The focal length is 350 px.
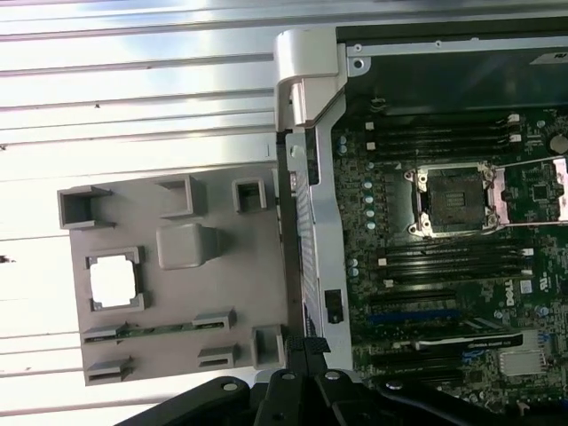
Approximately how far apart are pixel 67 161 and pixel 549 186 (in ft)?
1.682

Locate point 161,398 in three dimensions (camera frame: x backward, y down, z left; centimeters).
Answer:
(-36.7, 19.0, 12.8)

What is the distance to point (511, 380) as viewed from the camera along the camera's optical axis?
1.169 ft

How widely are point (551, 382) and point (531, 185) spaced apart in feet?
0.670

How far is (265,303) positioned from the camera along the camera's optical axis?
0.367 metres

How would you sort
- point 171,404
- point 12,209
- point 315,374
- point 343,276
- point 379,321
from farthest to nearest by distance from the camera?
point 12,209 > point 379,321 > point 343,276 > point 315,374 > point 171,404

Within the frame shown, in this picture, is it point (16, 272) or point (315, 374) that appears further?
point (16, 272)

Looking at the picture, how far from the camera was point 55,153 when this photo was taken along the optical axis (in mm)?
374

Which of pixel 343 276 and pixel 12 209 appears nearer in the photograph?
pixel 343 276

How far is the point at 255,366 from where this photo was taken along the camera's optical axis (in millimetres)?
337

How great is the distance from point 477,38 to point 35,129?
1.376 ft

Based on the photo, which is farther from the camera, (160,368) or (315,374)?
(160,368)

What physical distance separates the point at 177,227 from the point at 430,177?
0.260 metres

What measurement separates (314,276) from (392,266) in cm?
16.5

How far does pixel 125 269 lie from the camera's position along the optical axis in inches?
13.79

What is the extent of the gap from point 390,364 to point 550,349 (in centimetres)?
16.8

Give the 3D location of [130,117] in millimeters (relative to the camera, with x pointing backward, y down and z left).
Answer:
(-378, -109, 164)

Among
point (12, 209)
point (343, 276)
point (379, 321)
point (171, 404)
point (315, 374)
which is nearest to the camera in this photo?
point (171, 404)

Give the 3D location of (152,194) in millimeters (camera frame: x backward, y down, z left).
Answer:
(-367, -24, 136)

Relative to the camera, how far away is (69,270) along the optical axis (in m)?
0.369

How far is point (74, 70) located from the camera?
1.244 feet

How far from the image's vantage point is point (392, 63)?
22.9 cm

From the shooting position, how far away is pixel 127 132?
0.378 m
